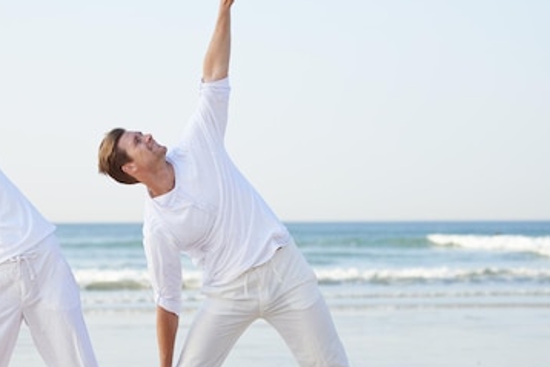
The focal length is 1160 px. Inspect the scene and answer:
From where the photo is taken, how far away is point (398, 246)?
42.2 metres

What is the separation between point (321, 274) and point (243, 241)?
22.3 metres

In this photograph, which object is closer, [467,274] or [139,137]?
[139,137]

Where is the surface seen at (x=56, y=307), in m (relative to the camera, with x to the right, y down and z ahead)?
(-0.91, 0.52, 4.79)

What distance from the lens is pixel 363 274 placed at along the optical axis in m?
26.0

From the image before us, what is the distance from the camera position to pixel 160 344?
16.9ft

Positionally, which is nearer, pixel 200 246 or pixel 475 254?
pixel 200 246

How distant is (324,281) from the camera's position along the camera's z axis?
24.4m

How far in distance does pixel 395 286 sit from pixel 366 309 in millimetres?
6857

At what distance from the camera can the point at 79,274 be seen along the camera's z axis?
25.6 metres

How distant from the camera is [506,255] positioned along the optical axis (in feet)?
124

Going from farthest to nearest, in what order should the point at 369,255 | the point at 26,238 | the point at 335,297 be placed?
the point at 369,255 > the point at 335,297 > the point at 26,238

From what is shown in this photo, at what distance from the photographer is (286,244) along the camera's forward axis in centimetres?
525

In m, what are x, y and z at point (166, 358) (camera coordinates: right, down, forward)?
(-0.48, 0.79, 5.19)

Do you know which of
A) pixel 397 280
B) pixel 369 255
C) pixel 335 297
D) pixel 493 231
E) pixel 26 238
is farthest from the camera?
pixel 493 231

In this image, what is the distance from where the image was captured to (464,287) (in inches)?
893

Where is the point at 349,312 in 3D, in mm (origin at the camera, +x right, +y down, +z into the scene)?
(1024, 1777, 16081)

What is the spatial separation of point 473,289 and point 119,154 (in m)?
17.7

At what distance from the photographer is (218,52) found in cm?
516

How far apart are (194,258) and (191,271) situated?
71.2ft

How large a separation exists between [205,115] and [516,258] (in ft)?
105

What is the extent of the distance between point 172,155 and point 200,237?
383 millimetres

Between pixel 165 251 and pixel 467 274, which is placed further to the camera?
pixel 467 274
